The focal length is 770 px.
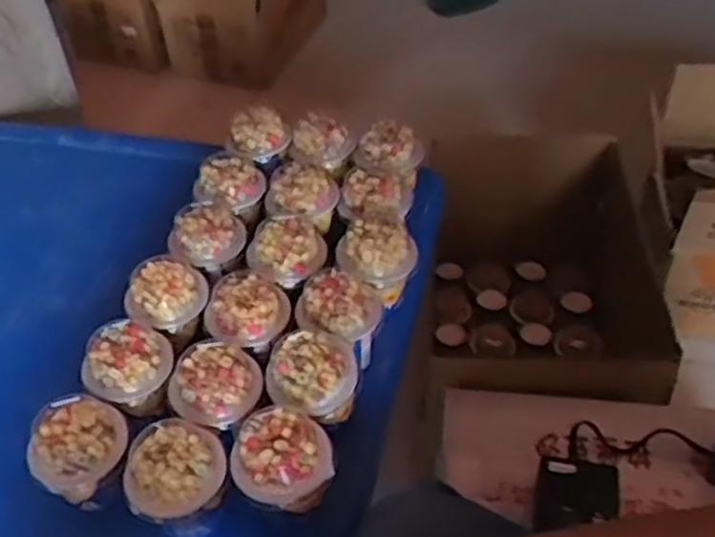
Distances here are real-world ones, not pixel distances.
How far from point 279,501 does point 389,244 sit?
238 millimetres

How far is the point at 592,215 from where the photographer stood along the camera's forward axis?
121.8 cm

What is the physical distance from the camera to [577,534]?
1.465 feet

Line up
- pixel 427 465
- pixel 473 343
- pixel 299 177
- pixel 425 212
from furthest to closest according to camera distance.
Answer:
pixel 473 343 > pixel 427 465 > pixel 425 212 > pixel 299 177

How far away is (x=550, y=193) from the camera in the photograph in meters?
1.201

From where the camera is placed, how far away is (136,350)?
57.4cm

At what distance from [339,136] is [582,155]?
1.741 ft

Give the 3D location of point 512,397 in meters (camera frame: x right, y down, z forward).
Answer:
(0.176, 0.146, 0.886)

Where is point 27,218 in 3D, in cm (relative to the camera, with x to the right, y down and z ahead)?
(-35.7, -5.4, 81.1)

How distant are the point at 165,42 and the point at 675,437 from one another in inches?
61.22

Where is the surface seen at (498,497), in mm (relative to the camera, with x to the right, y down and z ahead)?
(144, 234, 795)

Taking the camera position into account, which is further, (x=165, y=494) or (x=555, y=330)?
(x=555, y=330)

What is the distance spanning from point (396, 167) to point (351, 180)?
53mm

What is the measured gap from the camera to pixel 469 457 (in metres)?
0.846

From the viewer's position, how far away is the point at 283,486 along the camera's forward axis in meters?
0.502

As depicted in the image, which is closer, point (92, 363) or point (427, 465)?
point (92, 363)

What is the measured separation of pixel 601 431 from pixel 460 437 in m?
0.150

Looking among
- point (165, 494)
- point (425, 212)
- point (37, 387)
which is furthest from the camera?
point (425, 212)

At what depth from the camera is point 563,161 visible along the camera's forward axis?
1.163m

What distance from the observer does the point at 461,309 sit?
130.1 centimetres

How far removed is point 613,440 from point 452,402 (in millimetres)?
174

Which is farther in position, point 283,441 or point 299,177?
point 299,177

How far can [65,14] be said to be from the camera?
6.678 ft
